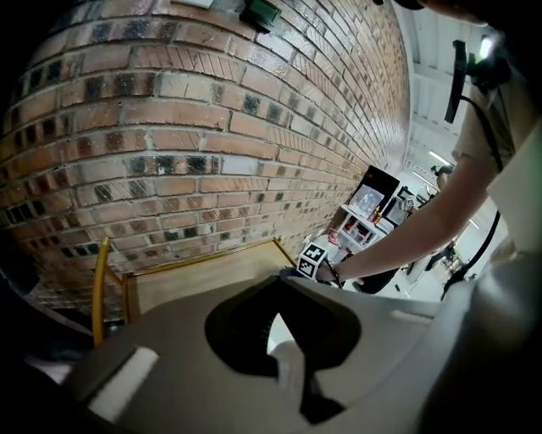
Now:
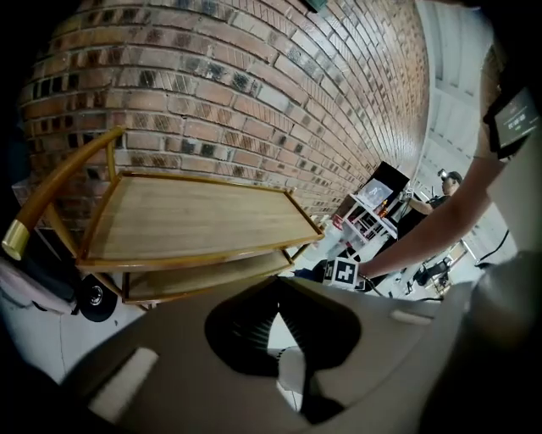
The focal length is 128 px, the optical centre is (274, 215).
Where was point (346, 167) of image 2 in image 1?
[333, 188]
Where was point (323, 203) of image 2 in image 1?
[315, 224]
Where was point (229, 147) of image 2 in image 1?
[210, 223]
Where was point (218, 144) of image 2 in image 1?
[199, 224]
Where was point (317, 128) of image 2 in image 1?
[294, 172]
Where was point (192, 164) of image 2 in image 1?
[181, 246]
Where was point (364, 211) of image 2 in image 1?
[357, 220]
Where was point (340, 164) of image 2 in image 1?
[326, 188]
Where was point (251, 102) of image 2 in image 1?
[217, 180]
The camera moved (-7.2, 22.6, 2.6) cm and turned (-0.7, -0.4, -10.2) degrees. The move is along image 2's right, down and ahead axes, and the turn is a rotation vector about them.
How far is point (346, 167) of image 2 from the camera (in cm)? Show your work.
Match in image 1: (333, 188)
Lens distortion: too large to triangulate
Estimated depth ≈ 84.1 cm
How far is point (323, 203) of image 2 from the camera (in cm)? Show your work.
Match in image 1: (315, 224)
Lens distortion: small
With the camera's turn undone = (315, 224) rotated by (0.7, 0.4, 10.2) degrees = (314, 230)
Parallax in y = 230 - 203 = 27 px
Pixels from centre = 230 - 215 = 15 px
Depth = (focal length · move down - pixels from centre · move ahead) / parallax = (128 · 22.6 - 15 · 2.6) / 27 = (2892.8 - 39) / 27 = 2853.8 / 27 = 105.7 cm
